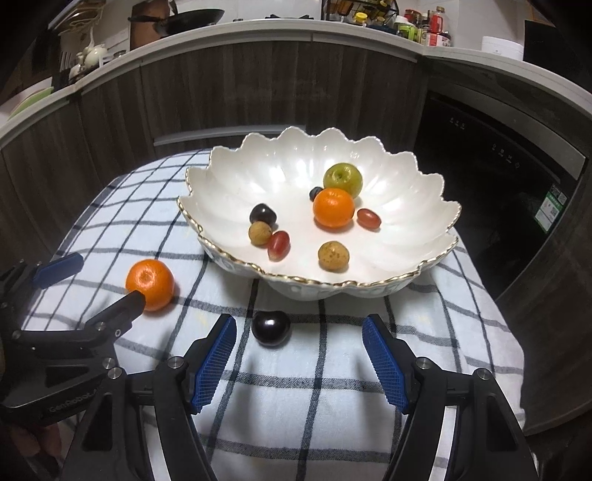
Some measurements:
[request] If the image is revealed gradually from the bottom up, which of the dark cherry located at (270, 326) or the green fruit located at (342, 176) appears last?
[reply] the green fruit
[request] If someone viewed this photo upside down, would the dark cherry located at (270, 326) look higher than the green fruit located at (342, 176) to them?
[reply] yes
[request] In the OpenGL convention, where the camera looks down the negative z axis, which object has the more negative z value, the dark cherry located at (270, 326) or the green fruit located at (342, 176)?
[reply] the green fruit
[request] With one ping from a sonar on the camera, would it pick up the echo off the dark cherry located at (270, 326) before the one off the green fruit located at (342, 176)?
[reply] yes
